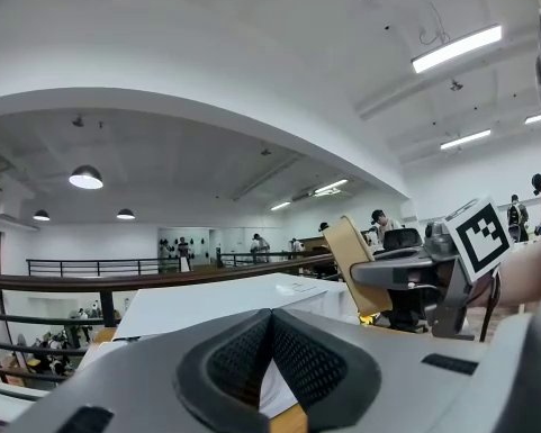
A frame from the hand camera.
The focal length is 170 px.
### Looking at this photo, what's the depth of the point at [233, 96], in meters? No need to be exact. Digits only.
1.3

### I need to know: is the point at [261, 283] over 0.8 meters from the camera? (yes/no)
No

### How much distance separates the camera from the point at [261, 281], in meters? No need to be exact. Digits only.
0.4

### closer to camera: the point at [335, 117] or the point at [153, 323]?
point at [153, 323]

### Who is nearer to the camera, the point at [413, 192] or the point at [405, 124]?
point at [405, 124]

